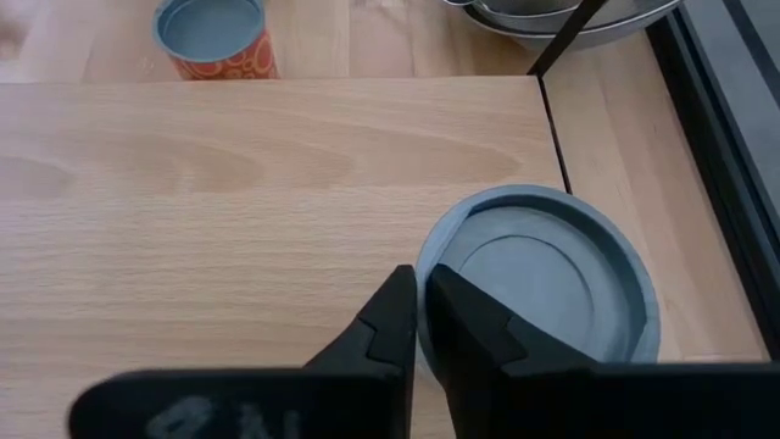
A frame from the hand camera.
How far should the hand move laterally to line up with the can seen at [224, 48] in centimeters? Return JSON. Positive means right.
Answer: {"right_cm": -11}
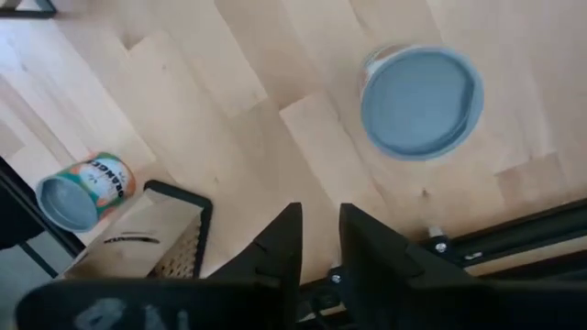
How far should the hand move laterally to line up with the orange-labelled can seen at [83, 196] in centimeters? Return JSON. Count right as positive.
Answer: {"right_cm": -20}
